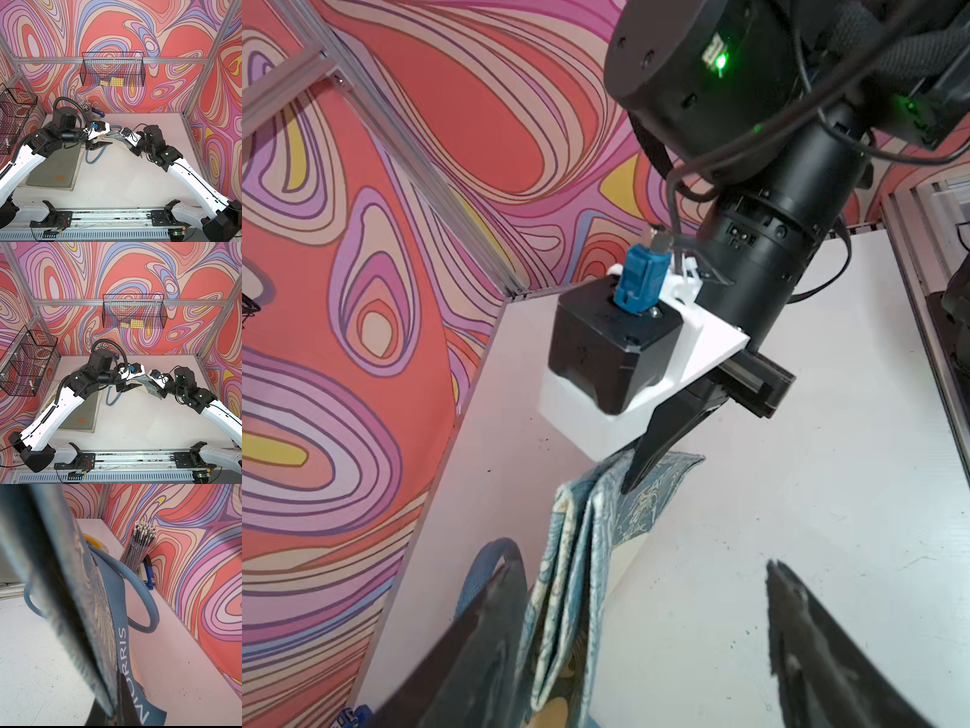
(1) Should the end effector go left or right so it's aligned with the folded layers at pixel (579, 555)?
Solution: left
(2) Along the approach axis only, how far from the fingertips to the folded layers at pixel (579, 555) in cm? Leave out the unit.
Solution: 4.2
